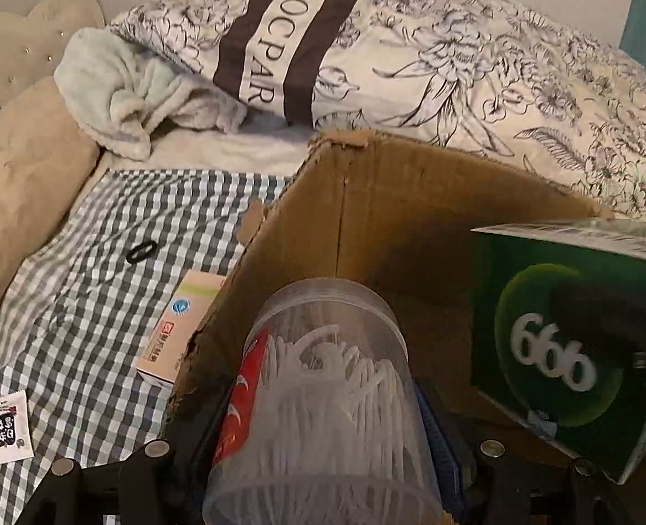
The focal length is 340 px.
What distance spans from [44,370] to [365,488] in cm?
31.0

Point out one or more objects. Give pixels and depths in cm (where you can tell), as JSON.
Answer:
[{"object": "black hair tie", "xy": [140, 252]}, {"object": "white sachet", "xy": [7, 423]}, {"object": "small pink medicine box", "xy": [180, 326], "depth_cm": 25.9}, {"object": "pale green towel", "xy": [125, 88], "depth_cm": 42.7}, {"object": "open cardboard box", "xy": [392, 193], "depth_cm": 22.9}, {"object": "floral duvet", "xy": [502, 71], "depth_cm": 36.6}]

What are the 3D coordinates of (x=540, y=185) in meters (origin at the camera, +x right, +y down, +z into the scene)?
(0.140, -0.053, 0.185)

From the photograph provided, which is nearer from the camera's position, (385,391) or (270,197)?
(385,391)

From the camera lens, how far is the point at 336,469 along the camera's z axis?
0.066 metres

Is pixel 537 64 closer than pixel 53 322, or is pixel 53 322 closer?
pixel 53 322

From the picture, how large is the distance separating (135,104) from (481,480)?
22.08 inches

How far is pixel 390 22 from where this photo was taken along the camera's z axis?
34.7cm

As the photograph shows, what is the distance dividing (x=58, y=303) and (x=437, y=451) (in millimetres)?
363

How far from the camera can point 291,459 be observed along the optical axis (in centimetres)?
6.8

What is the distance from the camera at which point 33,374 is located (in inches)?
8.43

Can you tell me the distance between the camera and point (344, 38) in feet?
1.137

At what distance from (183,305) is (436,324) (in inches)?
8.58

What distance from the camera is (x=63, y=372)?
233mm

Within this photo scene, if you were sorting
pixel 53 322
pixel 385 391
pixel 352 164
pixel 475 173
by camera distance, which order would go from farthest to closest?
pixel 53 322
pixel 352 164
pixel 475 173
pixel 385 391

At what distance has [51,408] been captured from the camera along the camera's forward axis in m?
0.208

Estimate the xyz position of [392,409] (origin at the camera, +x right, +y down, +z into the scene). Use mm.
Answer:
(19, 39, 84)

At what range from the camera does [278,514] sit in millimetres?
68
